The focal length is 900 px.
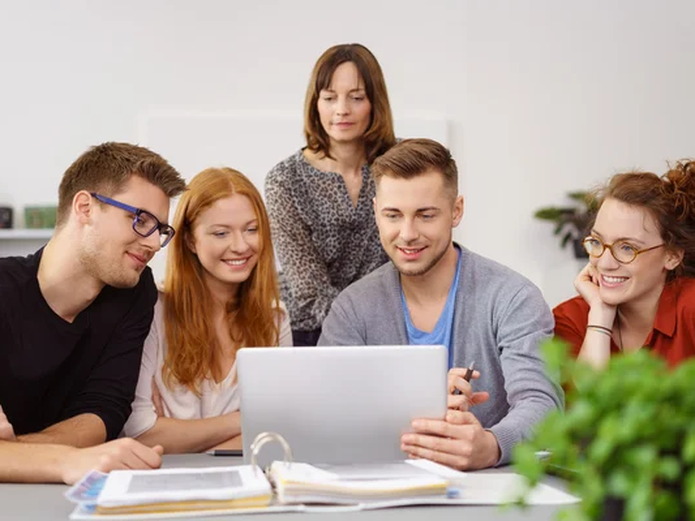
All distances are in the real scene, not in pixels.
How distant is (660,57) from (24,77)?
3.26 metres

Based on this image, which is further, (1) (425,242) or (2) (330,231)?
(2) (330,231)

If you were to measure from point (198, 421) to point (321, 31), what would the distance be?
2815mm

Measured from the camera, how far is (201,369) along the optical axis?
230 cm

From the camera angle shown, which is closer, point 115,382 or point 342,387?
point 342,387

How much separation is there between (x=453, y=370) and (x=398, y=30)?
3027mm

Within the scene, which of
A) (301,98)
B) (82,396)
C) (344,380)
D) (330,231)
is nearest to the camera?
(344,380)

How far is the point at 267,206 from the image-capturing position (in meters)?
2.83

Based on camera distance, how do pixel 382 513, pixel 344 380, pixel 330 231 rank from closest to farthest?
pixel 382 513
pixel 344 380
pixel 330 231

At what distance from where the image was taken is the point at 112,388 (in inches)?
80.0

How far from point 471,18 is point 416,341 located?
2.90 meters

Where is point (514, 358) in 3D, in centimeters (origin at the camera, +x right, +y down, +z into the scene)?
(37, 22, 200)

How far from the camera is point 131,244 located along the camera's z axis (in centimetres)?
205

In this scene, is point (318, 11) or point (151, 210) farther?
point (318, 11)

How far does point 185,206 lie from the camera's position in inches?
94.6

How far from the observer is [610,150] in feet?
15.5

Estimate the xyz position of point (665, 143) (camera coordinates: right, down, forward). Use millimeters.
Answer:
(1702, -624, 4786)

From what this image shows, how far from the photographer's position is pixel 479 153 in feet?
15.2

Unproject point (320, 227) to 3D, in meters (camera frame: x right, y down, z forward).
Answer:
(-0.08, -0.10, 2.78)

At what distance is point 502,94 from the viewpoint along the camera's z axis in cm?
467

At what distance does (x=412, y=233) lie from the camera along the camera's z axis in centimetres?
213

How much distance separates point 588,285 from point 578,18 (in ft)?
9.18

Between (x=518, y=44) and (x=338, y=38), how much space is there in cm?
94
